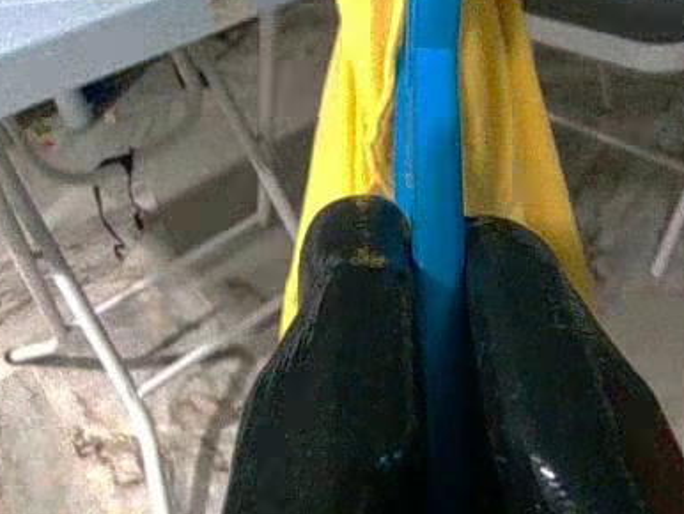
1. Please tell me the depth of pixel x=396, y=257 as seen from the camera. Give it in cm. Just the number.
8.2
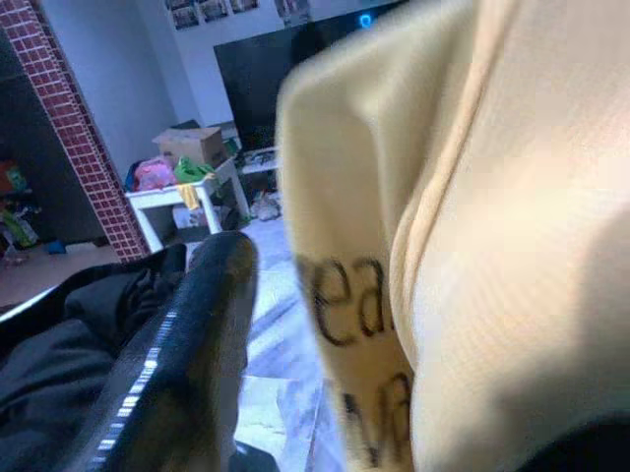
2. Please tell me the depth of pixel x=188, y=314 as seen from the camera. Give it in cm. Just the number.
6.7
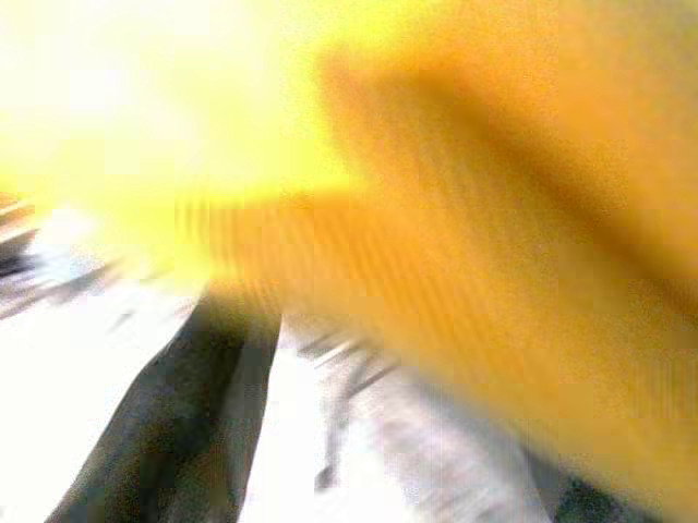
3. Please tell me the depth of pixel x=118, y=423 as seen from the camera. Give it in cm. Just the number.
5.5
